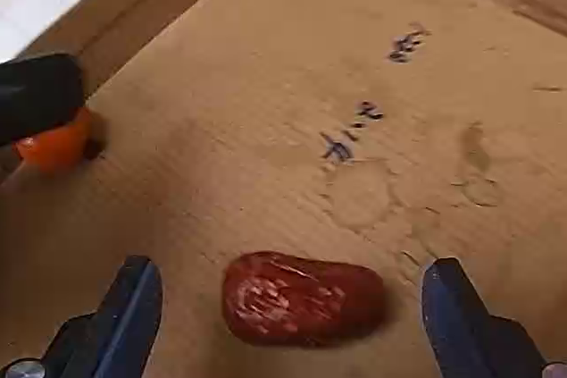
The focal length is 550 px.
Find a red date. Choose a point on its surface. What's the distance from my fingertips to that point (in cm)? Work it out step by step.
Where the fingertips would meet: at (294, 274), depth ≈ 12.9 cm
Red date: at (279, 298), depth ≈ 13.9 cm
Ahead = object depth - fingertip depth = 13.9 - 12.9 = 1.0 cm
Right of the fingertips ≈ -0.4 cm
Down from the fingertips ≈ 1.0 cm
Straight-line distance = √(ahead² + right² + down²) = √(1.0² + (-0.4)² + 1.0²) = 1.5 cm
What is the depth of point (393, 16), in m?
0.224
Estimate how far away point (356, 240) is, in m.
0.168
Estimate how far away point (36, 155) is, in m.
0.191
